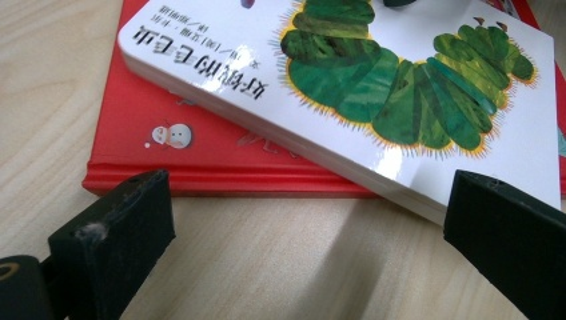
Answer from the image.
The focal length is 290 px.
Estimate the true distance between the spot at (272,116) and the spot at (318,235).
0.049 meters
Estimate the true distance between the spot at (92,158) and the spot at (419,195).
0.114 meters
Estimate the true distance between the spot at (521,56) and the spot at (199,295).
0.186 meters
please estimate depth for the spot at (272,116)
0.103 meters
